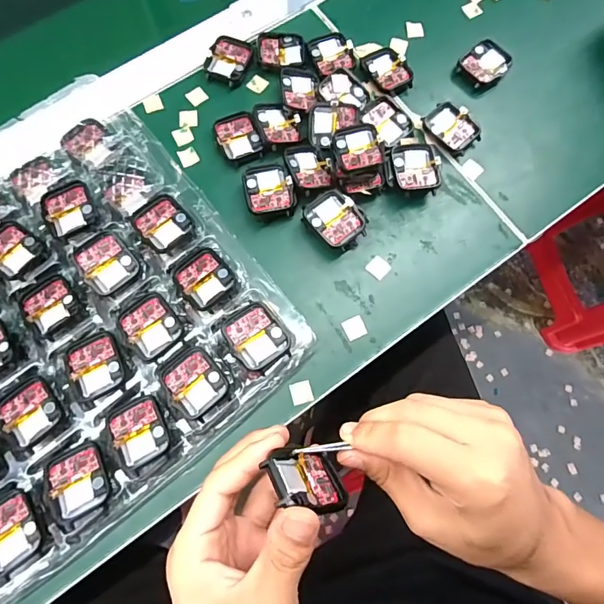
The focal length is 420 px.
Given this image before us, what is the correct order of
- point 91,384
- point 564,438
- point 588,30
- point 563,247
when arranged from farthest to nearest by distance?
point 563,247 → point 564,438 → point 588,30 → point 91,384

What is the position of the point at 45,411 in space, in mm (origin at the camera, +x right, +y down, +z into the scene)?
(-174, 74, 285)

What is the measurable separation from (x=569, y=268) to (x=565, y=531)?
1114mm

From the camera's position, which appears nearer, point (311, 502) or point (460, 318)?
point (311, 502)

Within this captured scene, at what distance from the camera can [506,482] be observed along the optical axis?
212 mm

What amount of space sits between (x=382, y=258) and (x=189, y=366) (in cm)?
17.3

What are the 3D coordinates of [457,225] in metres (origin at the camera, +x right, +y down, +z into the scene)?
(0.129, -0.064, 0.355)

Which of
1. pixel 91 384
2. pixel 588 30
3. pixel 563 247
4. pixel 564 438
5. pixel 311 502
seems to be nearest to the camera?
pixel 311 502

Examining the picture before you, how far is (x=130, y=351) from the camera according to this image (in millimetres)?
296

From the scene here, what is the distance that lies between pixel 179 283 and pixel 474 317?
37.59 inches

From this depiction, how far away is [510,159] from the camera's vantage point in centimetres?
37.5

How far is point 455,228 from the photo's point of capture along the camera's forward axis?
355mm

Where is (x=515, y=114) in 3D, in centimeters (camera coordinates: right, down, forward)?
(19.2, -16.8, 38.2)

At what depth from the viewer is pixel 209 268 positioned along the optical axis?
314 millimetres

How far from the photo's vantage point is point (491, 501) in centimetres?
21.1

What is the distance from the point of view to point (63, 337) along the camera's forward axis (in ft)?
0.996

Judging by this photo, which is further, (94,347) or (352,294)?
(352,294)

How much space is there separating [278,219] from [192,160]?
9.2cm

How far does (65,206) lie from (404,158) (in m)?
0.271

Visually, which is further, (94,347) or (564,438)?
(564,438)

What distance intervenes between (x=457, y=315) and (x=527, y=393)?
0.829 ft

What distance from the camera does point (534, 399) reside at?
3.537ft

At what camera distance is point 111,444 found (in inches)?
11.23
